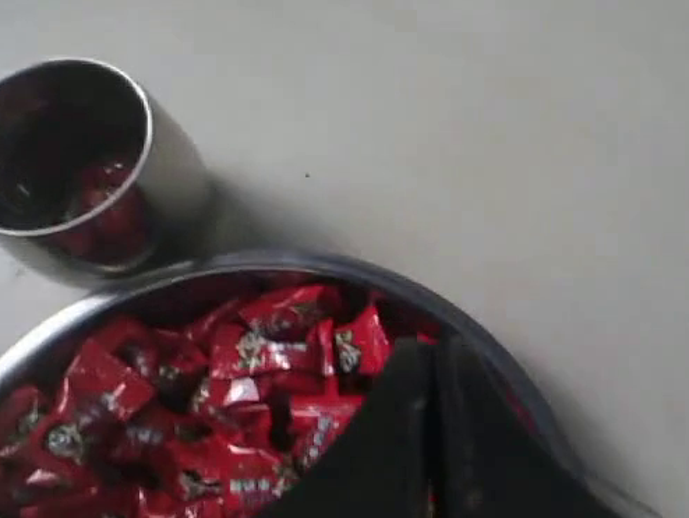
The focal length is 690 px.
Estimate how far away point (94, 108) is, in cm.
26.0
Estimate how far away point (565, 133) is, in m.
0.32
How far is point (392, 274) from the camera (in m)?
0.25
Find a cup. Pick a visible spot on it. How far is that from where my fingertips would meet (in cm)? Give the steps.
Where the fingertips would meet: at (433, 387), depth: about 12.0 cm
Cup: at (102, 185), depth: about 27.7 cm
Forward = object depth - fingertip depth = 27.7 - 12.0 = 15.7 cm
Right of the fingertips: about -13.3 cm
Down from the fingertips: about -4.0 cm
Total distance = sqrt(forward^2 + right^2 + down^2) = sqrt(15.7^2 + (-13.3)^2 + (-4.0)^2) = 21.0 cm
